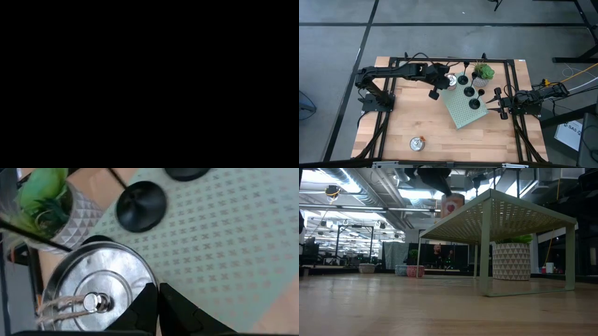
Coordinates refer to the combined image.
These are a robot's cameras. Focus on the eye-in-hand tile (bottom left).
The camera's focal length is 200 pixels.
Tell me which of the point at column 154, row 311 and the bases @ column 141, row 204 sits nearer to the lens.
The point at column 154, row 311 is nearer.
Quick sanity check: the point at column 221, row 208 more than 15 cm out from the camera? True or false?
True
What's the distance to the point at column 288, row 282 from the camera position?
17.8 cm, roughly.
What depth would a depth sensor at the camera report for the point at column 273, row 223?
Close to 19.5 cm.
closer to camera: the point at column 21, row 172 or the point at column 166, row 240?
The point at column 166, row 240, by the look of it.
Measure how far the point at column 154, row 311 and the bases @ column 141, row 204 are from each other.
I'd say 17.8 cm.
